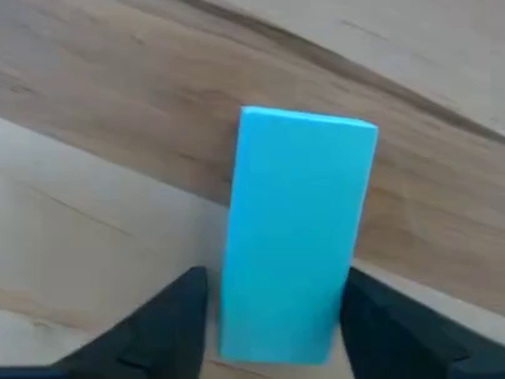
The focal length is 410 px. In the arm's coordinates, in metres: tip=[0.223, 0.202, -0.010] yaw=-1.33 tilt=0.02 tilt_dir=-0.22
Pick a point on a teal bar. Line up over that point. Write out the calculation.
Teal bar: at (293, 232)
Where the gripper would land: (276, 283)
Offset right in the image ≈ 0.002 m
Offset up in the image ≈ 0.019 m
Image right, in the arm's axes = (cos(yaw), sin(yaw)) = (cos(-1.33), sin(-1.33)) = (0.238, -0.971)
Image up, in the arm's axes = (-sin(yaw), cos(yaw)) = (0.971, 0.238)
Move = offset right × image right + offset up × image up = 0.002 × (0.238, -0.971) + 0.019 × (0.971, 0.238) = (0.019, 0.003) m
Goal = tip + move = (0.223, 0.202) + (0.019, 0.003) = (0.242, 0.205) m
Distance to move = √(0.019² + 0.003²) = 0.019 m
Already lined up (within 0.02 m)? 0.019 < 0.02, so yes
